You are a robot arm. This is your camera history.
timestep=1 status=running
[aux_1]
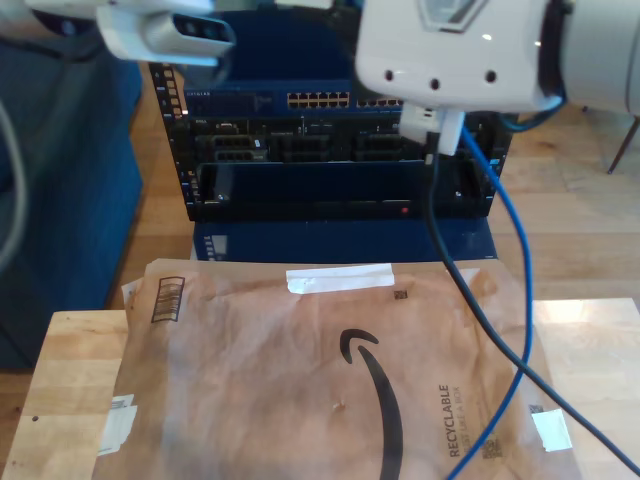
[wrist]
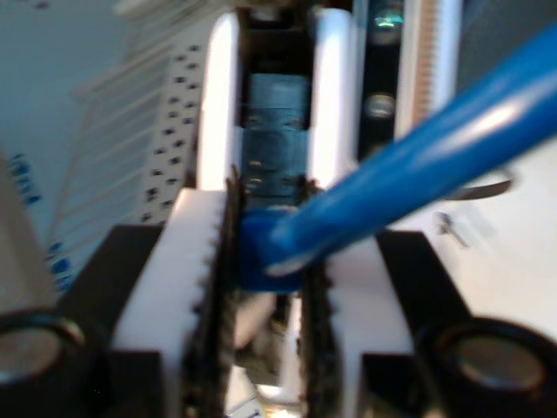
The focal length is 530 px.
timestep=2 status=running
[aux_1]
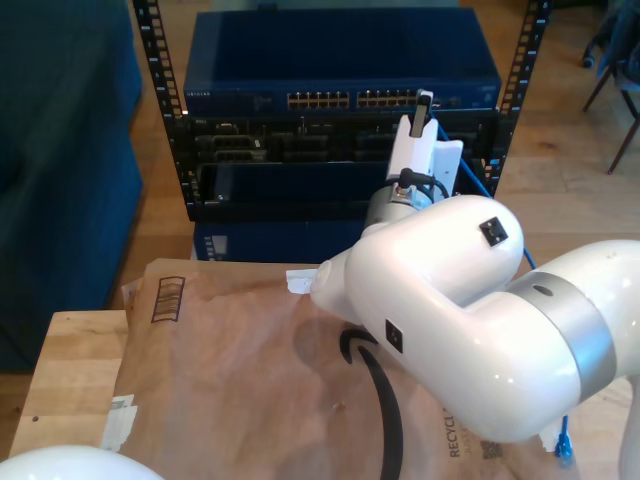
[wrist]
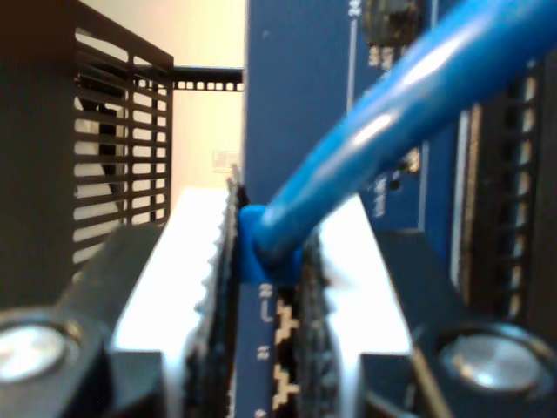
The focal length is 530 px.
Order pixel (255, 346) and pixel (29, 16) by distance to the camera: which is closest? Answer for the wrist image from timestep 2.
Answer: pixel (255, 346)
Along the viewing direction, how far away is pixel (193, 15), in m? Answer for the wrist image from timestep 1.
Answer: 3.00
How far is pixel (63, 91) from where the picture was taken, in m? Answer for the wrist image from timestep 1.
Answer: 2.93
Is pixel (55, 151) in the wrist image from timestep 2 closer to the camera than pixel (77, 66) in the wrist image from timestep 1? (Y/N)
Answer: Y
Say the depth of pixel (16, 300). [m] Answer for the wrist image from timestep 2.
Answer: 0.34
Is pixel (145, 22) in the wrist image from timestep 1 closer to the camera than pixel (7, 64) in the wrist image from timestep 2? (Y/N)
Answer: N
